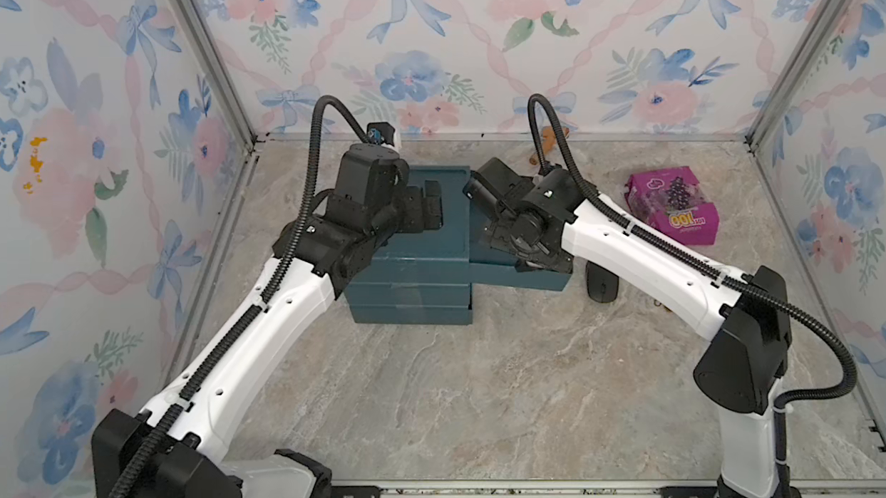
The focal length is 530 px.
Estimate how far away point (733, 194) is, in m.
1.136
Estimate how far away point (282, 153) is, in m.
1.213
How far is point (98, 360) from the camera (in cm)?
77.2
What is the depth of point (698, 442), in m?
0.825
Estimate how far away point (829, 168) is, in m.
1.032
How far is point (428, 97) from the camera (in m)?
1.194
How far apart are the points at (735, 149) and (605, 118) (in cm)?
30.6
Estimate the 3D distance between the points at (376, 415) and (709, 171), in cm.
85.6
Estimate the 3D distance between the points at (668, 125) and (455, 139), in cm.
50.6
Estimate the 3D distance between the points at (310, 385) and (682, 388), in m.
0.614
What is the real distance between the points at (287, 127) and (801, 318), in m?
1.106
